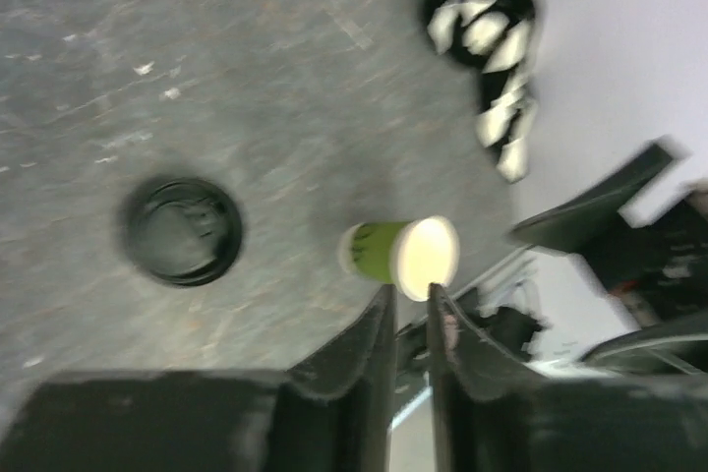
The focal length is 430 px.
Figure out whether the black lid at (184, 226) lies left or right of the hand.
left
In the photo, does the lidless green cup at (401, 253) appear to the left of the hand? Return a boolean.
true
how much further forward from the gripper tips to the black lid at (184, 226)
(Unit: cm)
15.9 cm
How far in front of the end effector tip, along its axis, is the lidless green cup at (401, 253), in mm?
179 mm
